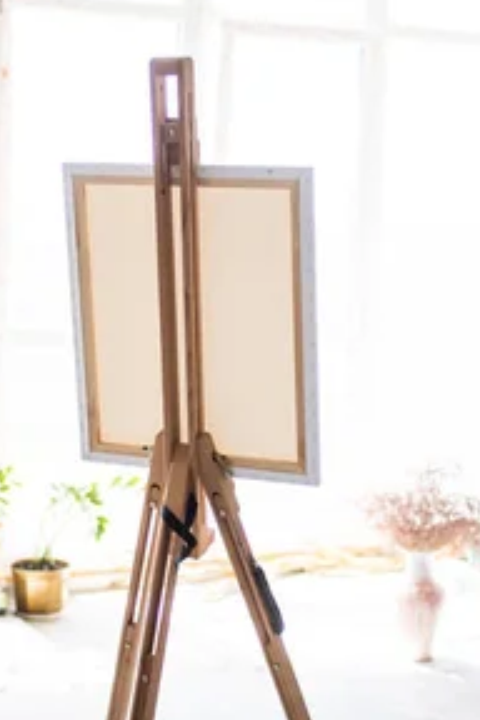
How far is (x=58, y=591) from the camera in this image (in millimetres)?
5743

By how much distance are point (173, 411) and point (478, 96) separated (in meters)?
4.25

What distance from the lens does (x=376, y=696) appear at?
485 cm

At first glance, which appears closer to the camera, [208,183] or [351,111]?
[208,183]

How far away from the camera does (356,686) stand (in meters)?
4.95

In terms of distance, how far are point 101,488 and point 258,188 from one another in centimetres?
311

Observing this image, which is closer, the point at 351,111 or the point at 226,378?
the point at 226,378

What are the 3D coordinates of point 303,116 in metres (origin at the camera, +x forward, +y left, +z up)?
(6.61, -0.28, 1.06)

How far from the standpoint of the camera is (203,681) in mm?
4953

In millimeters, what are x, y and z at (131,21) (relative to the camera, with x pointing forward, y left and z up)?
(6255, 450, 1404)

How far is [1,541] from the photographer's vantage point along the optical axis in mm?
5987

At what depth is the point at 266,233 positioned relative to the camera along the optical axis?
10.2 ft

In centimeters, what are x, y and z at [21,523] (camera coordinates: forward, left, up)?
(612, 88, -66)

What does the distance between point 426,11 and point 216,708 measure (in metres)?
3.51

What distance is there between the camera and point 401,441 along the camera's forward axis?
22.7 ft

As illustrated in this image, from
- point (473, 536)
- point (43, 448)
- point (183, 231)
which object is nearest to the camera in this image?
point (183, 231)

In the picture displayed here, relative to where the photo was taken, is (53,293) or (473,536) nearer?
(473,536)

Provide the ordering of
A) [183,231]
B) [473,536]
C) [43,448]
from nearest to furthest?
[183,231]
[473,536]
[43,448]

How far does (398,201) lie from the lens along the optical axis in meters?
6.88

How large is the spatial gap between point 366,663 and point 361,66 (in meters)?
2.76

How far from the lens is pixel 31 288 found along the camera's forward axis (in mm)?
6199

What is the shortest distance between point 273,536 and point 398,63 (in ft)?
7.11

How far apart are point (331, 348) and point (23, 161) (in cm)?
163
